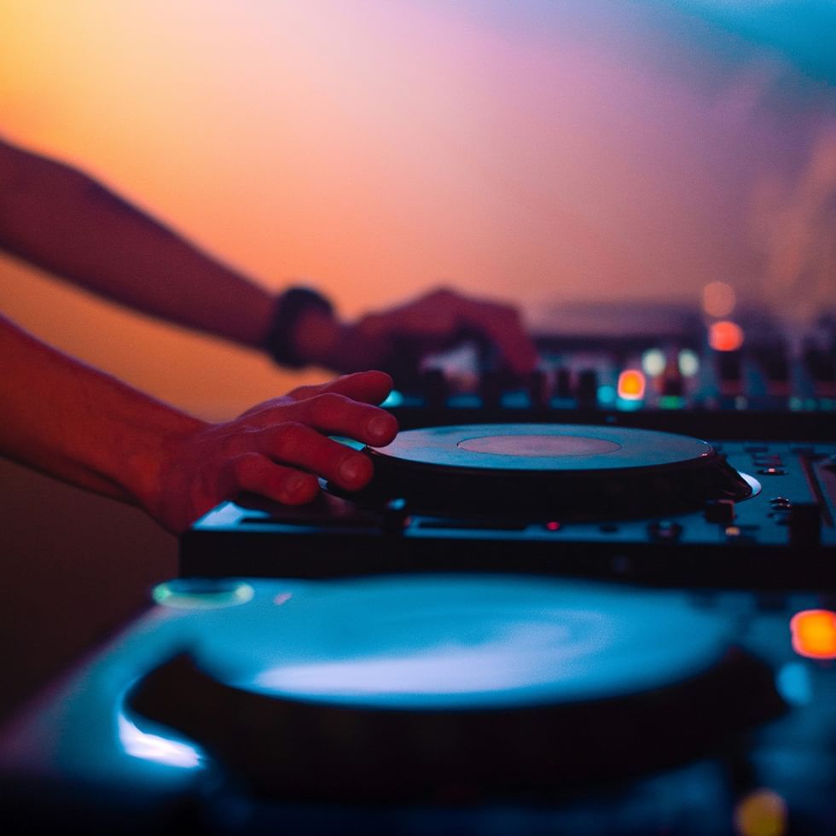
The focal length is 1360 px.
<question>Which spans more at its longest, the green indicator light near x=201, y=594 or the circular platter center near x=538, y=445?</question>
<answer>Comparing the green indicator light near x=201, y=594 with the circular platter center near x=538, y=445 by longest dimension, the larger is the circular platter center.</answer>
<question>What's the spatial distance between the green indicator light near x=201, y=594 and the circular platter center near x=538, y=445?</question>
<answer>The vector from the green indicator light near x=201, y=594 to the circular platter center near x=538, y=445 has a length of 20.0 cm.</answer>
<question>What is the depth value of the green indicator light near x=201, y=594?</question>
<answer>Relative to the camera, the green indicator light near x=201, y=594 sits at a depth of 40.5 cm.</answer>
<question>When you look at this photo, can you tell me which of the two, the black wristband or the circular platter center near x=538, y=445, is positioned farther away from the camera that took it?</question>
<answer>Of the black wristband and the circular platter center near x=538, y=445, the one with the larger depth is the black wristband.</answer>
